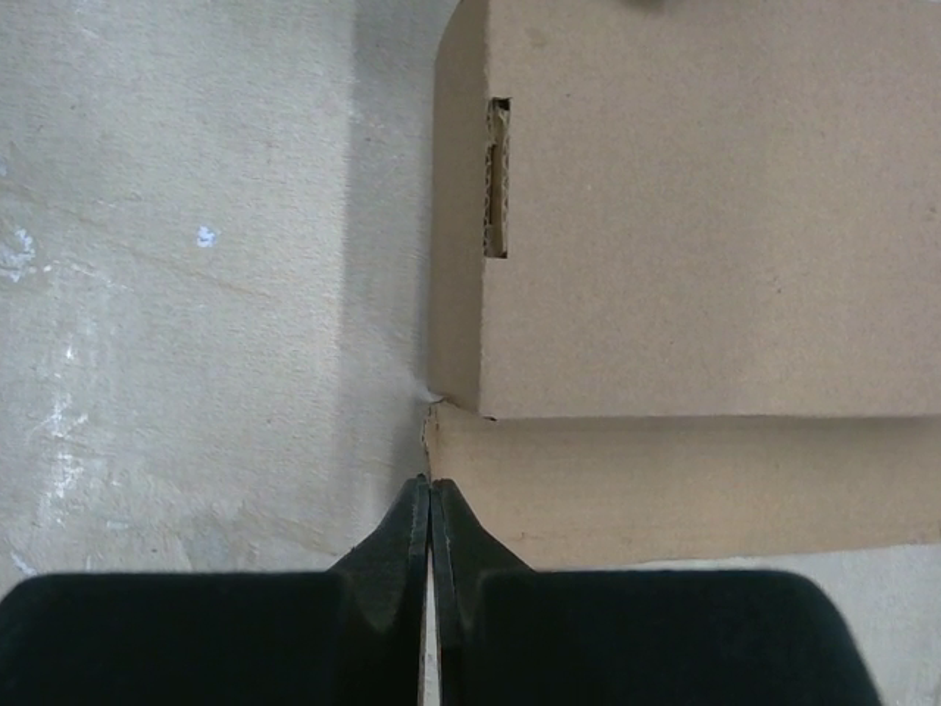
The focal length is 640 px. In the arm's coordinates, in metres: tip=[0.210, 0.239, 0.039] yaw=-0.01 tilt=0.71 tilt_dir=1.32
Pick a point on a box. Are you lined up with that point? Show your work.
Box: at (741, 175)
Spot straight below the gripper: (406, 484)
Offset right in the picture ≈ 0.061 m
Offset up in the picture ≈ 0.075 m
Picture right, in the arm's axes = (cos(yaw), sin(yaw)) = (cos(-0.01), sin(-0.01)) = (1.000, -0.010)
Picture up, in the arm's axes = (-sin(yaw), cos(yaw)) = (0.010, 1.000)
Move = offset right × picture right + offset up × picture up = 0.061 × (1.000, -0.010) + 0.075 × (0.010, 1.000) = (0.062, 0.074) m
Goal = tip + move = (0.210, 0.239) + (0.062, 0.074) = (0.272, 0.313) m
Length of the move = √(0.062² + 0.074²) = 0.097 m
Lined up (within 0.02 m)? 0.097 ≥ 0.02, so no
